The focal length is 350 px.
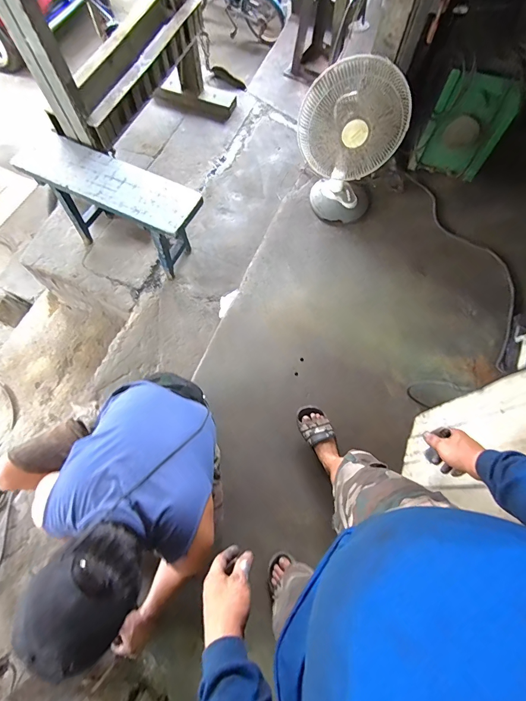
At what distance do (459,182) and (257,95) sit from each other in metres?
1.55

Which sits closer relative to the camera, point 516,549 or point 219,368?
point 516,549

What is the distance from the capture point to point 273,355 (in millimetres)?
1473

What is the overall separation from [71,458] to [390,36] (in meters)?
1.79

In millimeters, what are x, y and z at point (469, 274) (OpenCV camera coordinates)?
(950, -347, 1587)

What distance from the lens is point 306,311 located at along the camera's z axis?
152.5 centimetres

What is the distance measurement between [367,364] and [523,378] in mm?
652

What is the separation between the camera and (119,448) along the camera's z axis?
0.83m

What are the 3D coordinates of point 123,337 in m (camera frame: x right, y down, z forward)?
(-0.700, -0.065, 1.749)

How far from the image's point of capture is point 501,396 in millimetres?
879

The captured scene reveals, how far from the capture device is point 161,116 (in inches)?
88.67

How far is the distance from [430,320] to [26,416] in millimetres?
2030

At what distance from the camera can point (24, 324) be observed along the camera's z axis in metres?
2.39

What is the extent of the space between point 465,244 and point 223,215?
1.27 m

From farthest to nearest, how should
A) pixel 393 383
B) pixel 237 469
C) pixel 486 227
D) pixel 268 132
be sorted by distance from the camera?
1. pixel 268 132
2. pixel 486 227
3. pixel 393 383
4. pixel 237 469

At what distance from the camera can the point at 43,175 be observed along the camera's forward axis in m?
1.49

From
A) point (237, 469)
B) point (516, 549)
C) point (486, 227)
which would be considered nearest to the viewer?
point (516, 549)

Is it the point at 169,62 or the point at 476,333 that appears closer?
the point at 476,333

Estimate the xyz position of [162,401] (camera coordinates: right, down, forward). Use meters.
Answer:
(-0.306, 0.154, 1.057)

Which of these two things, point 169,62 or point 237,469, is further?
point 169,62

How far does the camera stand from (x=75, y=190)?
4.844 ft

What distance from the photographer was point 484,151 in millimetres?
1582

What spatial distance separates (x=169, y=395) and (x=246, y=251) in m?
1.06
